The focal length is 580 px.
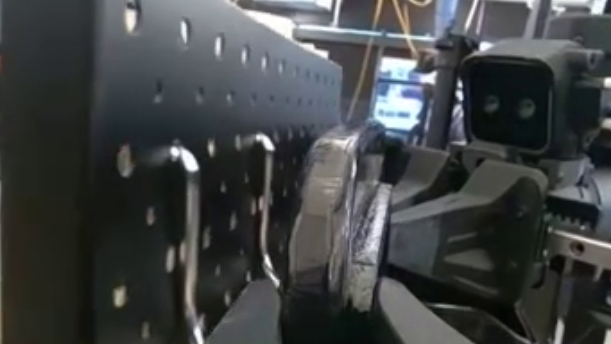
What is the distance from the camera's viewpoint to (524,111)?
10.52 inches

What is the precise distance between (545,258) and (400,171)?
0.095m

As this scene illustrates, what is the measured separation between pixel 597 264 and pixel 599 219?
0.018 m

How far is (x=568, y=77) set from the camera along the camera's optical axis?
26.2cm

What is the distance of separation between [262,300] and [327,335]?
1.2 centimetres

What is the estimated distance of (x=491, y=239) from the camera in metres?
0.224

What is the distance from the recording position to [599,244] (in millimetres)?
232

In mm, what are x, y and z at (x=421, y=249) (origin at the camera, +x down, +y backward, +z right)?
(30, -223, 44)

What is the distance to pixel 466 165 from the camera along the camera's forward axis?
283 millimetres

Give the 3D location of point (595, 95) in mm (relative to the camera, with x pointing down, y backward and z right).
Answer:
(-32, -258, 124)

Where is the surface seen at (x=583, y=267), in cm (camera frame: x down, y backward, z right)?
(3.9, -23.8, 11.2)

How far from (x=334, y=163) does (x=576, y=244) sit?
18.2 cm

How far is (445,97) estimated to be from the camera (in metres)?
1.307

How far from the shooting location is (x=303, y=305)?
0.088m

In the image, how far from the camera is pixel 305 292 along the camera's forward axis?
8.9 centimetres

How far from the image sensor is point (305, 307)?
0.290 feet
